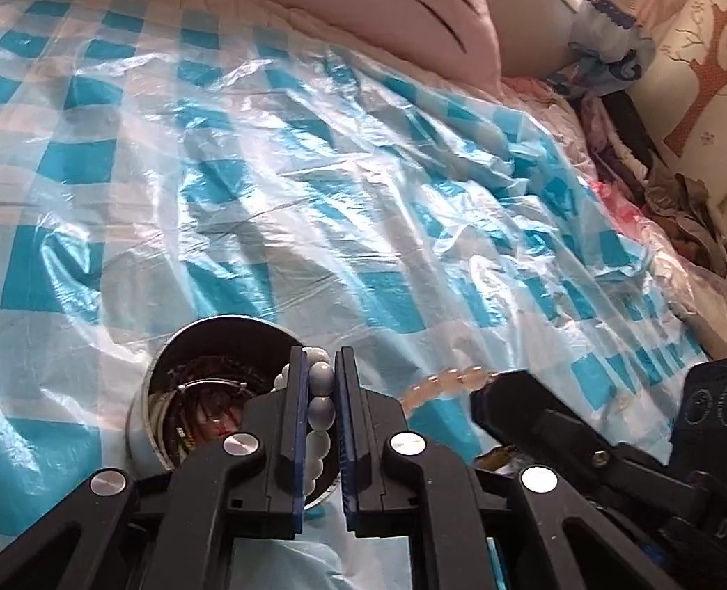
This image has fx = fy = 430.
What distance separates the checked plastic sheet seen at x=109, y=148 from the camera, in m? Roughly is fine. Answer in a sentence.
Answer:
From the viewpoint of this photo, the checked plastic sheet seen at x=109, y=148 is 0.26 m away.
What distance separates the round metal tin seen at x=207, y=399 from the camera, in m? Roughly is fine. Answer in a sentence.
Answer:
From the viewpoint of this photo, the round metal tin seen at x=207, y=399 is 0.19 m away.
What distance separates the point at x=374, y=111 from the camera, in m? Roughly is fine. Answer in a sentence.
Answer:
From the viewpoint of this photo, the point at x=374, y=111 is 0.58 m away.
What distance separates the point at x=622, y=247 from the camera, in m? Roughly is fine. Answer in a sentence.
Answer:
From the viewpoint of this photo, the point at x=622, y=247 is 0.57 m away.
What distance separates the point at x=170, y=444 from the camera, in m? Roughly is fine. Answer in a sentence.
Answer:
From the viewpoint of this photo, the point at x=170, y=444 is 0.17 m away.
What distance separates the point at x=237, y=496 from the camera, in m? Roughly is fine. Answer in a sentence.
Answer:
From the viewpoint of this photo, the point at x=237, y=496 is 0.07 m away.
